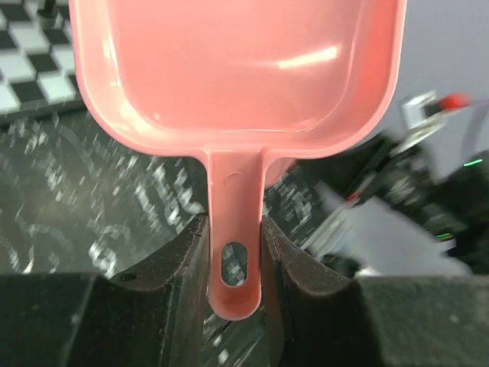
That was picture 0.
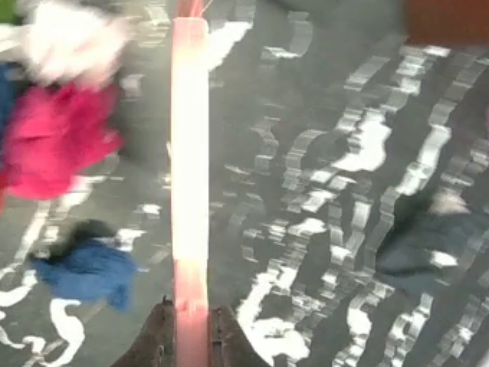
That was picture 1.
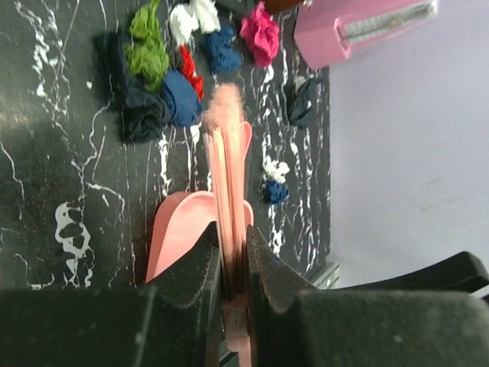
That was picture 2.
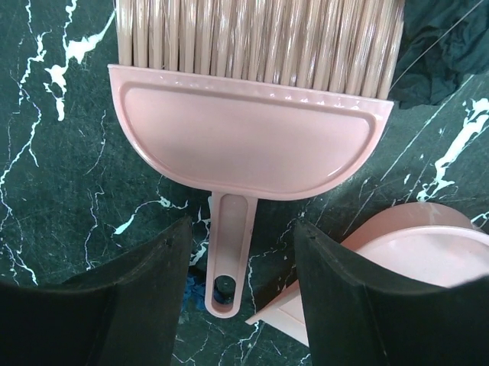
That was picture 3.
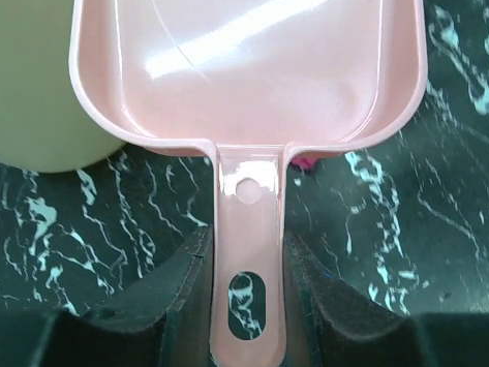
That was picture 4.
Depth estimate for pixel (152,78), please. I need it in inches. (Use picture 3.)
5.0 inches.
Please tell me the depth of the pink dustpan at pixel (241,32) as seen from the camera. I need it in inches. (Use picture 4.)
7.1 inches.
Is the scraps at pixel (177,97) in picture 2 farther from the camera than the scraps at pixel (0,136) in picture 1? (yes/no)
Yes.
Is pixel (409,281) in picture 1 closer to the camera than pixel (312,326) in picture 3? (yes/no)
No.
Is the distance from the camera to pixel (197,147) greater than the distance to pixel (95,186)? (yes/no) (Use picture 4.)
No.
